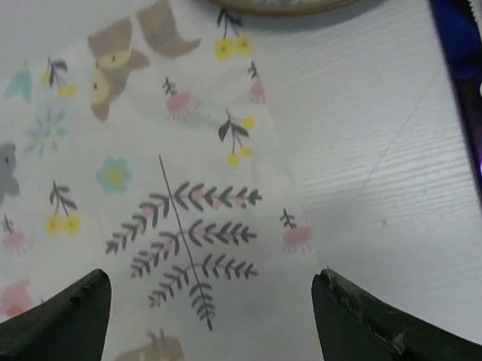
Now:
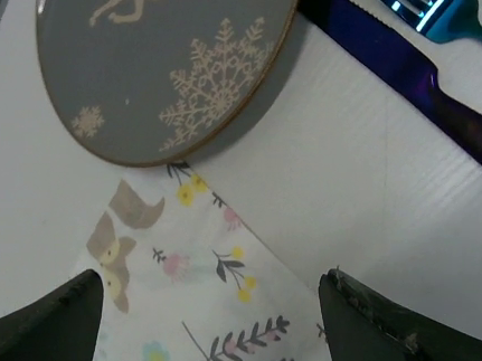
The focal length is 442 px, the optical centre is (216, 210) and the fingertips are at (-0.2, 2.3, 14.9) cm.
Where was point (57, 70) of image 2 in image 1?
out of view
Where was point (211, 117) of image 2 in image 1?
out of view
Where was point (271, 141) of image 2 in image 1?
[330, 49]
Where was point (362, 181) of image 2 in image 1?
[383, 122]
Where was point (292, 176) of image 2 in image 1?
[330, 87]
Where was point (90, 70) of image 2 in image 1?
out of view
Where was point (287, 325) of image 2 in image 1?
[259, 200]
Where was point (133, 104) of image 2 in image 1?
out of view
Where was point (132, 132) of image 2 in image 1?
out of view
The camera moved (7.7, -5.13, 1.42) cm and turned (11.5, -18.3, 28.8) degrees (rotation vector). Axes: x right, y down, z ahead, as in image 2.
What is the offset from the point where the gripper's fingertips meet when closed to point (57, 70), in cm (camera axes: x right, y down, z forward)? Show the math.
In image 1: out of view, so can't triangulate
Depth by eye ~ 31.8 cm
Right of the camera ~ -11.6 cm
Down from the camera ~ -10.2 cm
Offset = (right, down, depth) - fingertips = (-11.6, -10.2, 31.8) - (-0.2, 2.3, 14.9) = (-11.4, -12.5, 16.9) cm
If I closed now, would that point be between the fingertips? no
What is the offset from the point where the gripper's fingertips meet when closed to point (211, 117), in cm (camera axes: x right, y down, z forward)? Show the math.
In image 1: out of view, so can't triangulate
Depth by eye ~ 24.5 cm
Right of the camera = (x - centre x) * depth / focal length = (211 - 216) * 24.5 / 442 = -0.3 cm
Down from the camera = (y - centre y) * depth / focal length = (117 - 210) * 24.5 / 442 = -5.2 cm
Offset = (right, down, depth) - fingertips = (-0.3, -5.2, 24.5) - (-0.2, 2.3, 14.9) = (-0.1, -7.5, 9.6) cm
If I closed now, would that point be between the fingertips? no
